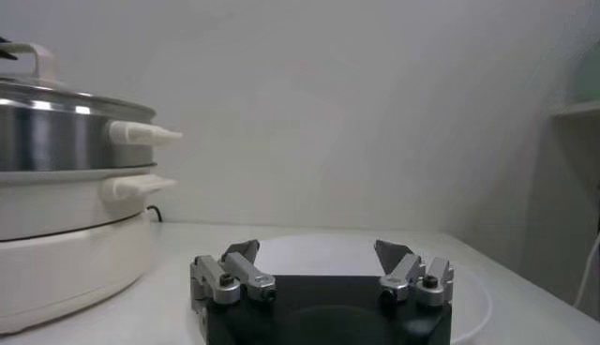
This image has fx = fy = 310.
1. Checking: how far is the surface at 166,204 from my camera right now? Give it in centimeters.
About 70.3 centimeters from the camera.
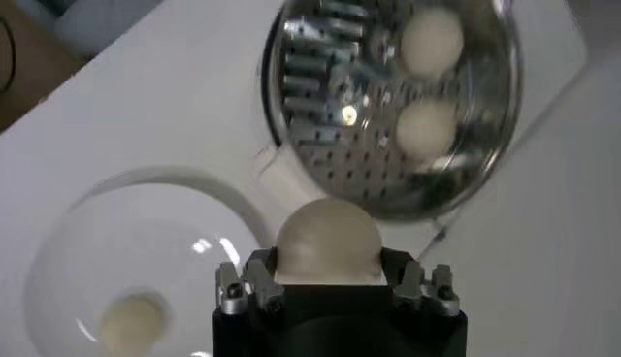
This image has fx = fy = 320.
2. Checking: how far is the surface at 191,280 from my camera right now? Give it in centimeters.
About 49.4 centimeters from the camera.
